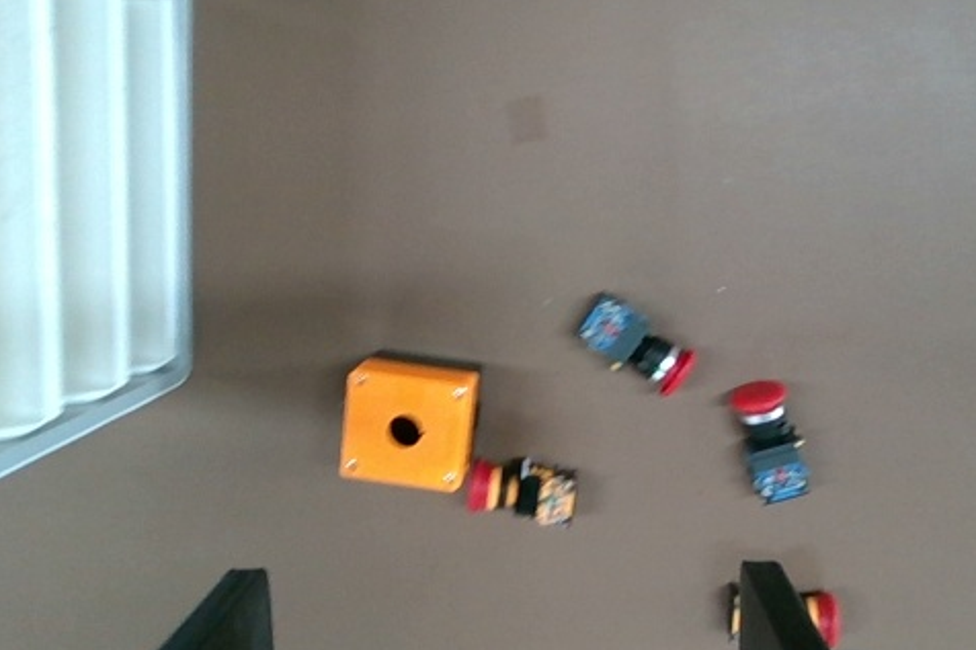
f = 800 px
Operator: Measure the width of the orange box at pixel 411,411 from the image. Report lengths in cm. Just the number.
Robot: 8.3
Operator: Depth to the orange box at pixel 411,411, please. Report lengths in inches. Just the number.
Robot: 20.0
